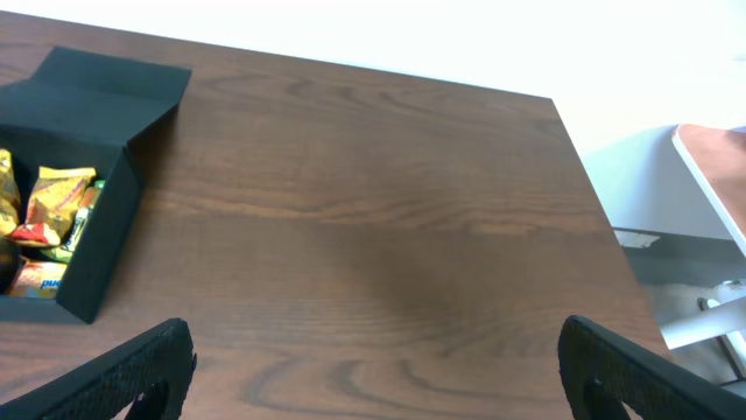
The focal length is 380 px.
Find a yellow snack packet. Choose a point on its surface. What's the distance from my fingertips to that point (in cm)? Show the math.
Where the fingertips would meet: pixel (368, 347), depth ~ 9.5 cm
Yellow snack packet: pixel (61, 184), depth ~ 42.8 cm
Forward = object depth - fingertip depth = 42.8 - 9.5 = 33.3 cm
Right of the fingertips ~ -35.3 cm
Down from the fingertips ~ -6.1 cm
Distance = sqrt(forward**2 + right**2 + down**2) = sqrt(33.3**2 + (-35.3)**2 + (-6.1)**2) = 48.9 cm
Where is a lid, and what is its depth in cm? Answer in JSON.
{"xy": [94, 97], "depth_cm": 54.3}
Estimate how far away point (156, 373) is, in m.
0.084
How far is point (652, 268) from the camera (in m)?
1.616
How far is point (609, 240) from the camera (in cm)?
62.4
